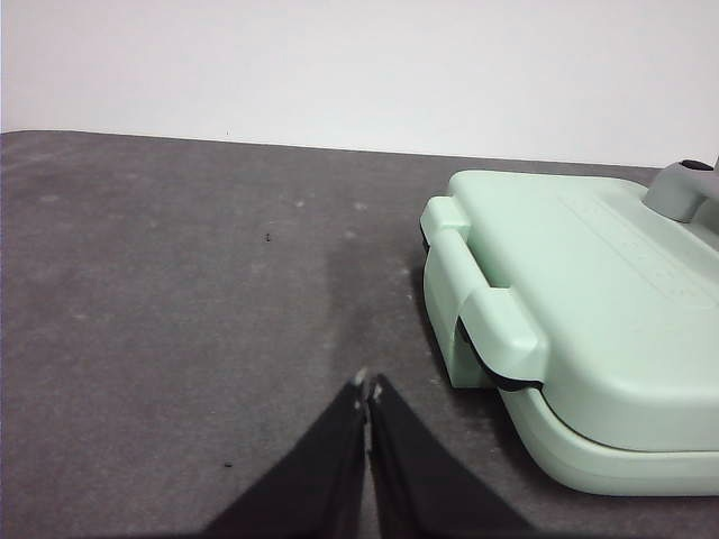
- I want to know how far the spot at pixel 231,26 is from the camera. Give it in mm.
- roughly 621 millimeters
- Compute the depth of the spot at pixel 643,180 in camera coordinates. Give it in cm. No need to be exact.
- roughly 71 centimeters
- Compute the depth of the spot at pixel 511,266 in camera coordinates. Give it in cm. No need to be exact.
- roughly 28 centimeters
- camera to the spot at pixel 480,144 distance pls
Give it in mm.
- roughly 734 millimeters
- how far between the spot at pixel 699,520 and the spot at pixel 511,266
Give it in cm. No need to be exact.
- roughly 15 centimeters
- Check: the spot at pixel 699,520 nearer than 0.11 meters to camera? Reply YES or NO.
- NO
